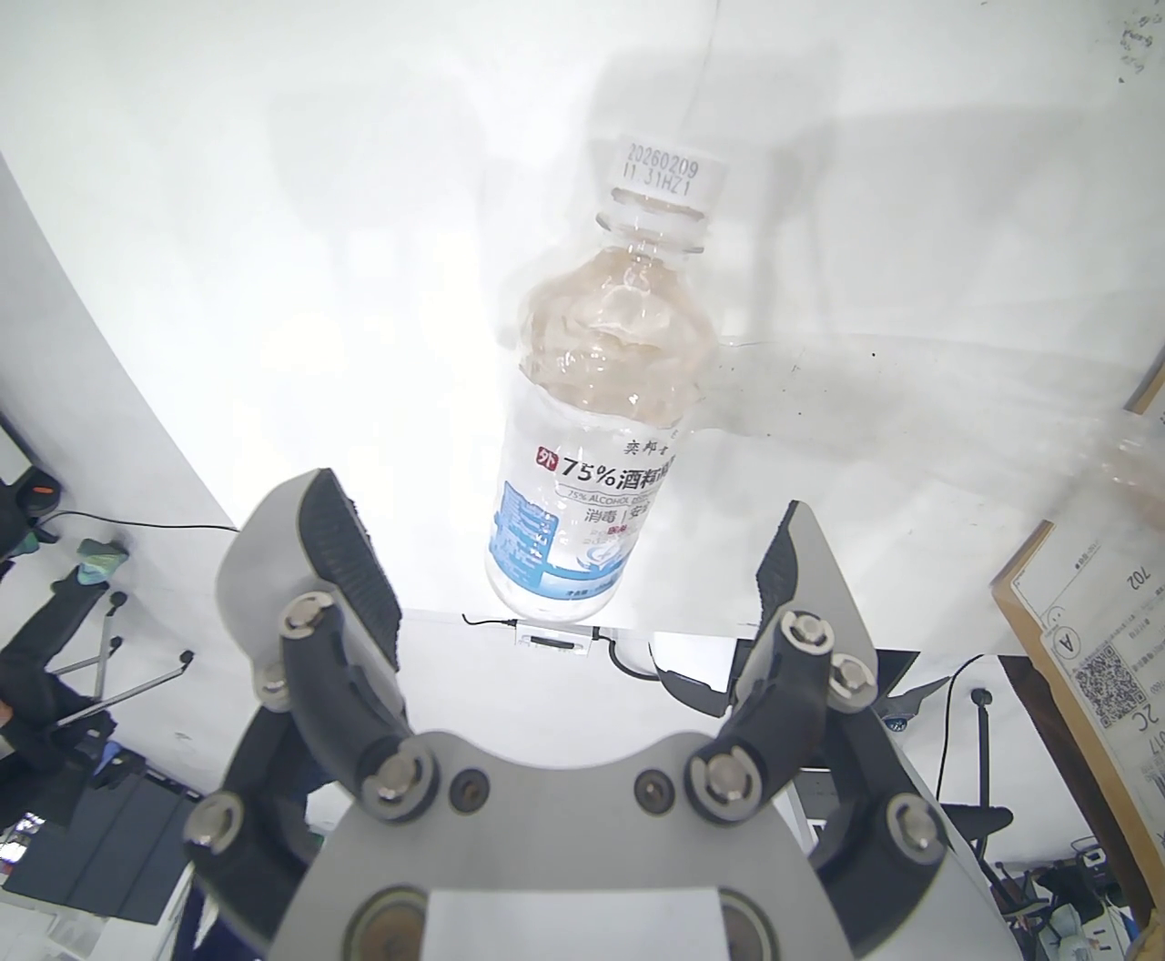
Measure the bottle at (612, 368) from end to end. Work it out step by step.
Actual size: about 16.5 cm
Edge pixels: (557, 622), (661, 145)
Apparent size = sqrt((661 - 557)^2 + (622 - 145)^2) = 488 px
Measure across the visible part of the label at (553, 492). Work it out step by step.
Actual size: about 5.5 cm
Edge pixels: (501, 476), (644, 522)
Apparent size = sqrt((644 - 501)^2 + (522 - 476)^2) = 150 px
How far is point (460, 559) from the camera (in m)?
0.28
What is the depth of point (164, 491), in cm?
126.6
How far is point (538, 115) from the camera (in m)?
0.13
